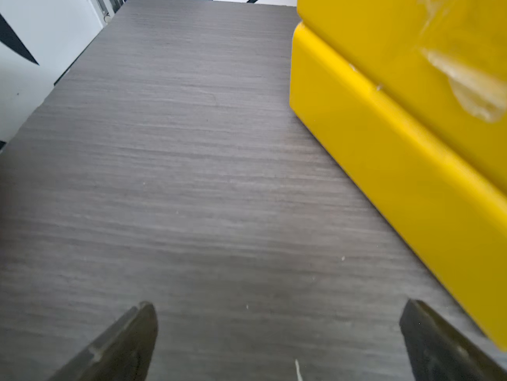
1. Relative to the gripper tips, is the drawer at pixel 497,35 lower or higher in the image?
higher
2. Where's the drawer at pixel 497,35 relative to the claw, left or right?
right
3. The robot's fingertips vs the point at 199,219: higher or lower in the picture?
lower
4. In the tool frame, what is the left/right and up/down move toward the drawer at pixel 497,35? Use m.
0.075 right, then 0.086 up
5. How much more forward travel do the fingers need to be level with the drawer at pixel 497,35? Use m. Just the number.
0.035
